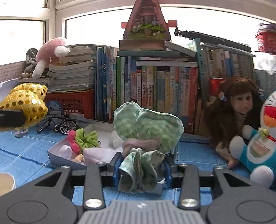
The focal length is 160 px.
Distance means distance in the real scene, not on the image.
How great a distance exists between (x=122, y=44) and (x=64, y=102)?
1.037 feet

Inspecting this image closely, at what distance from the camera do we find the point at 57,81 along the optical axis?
1.884 ft

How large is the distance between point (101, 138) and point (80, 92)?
187 millimetres

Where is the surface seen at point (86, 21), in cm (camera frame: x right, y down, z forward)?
(-27.5, -48.5, 75.0)

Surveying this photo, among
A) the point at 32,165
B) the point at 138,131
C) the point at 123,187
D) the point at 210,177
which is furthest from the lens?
the point at 32,165

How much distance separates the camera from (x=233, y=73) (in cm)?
50.1

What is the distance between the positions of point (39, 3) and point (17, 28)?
20.6 centimetres

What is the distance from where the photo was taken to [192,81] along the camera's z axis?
1.687 ft

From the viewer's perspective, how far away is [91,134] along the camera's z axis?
44.7cm

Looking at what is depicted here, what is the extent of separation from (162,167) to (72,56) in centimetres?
58.0

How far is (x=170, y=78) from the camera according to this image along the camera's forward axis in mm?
546

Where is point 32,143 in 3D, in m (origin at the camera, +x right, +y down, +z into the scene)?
(-0.354, 0.101, 0.459)

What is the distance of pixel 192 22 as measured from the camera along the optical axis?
615mm

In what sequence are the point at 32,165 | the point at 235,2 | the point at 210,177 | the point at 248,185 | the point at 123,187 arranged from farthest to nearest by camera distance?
the point at 235,2 → the point at 32,165 → the point at 123,187 → the point at 210,177 → the point at 248,185

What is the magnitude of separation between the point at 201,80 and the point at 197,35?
0.167 meters

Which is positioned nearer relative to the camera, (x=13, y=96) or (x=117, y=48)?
(x=13, y=96)

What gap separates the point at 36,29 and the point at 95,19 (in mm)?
335

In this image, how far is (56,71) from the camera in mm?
562

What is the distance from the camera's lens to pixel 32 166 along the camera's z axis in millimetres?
353

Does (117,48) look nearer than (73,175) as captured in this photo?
No

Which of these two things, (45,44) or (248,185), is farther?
(45,44)

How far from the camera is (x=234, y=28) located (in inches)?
22.06

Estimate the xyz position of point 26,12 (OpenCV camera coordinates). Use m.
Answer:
(-0.553, -0.497, 0.559)
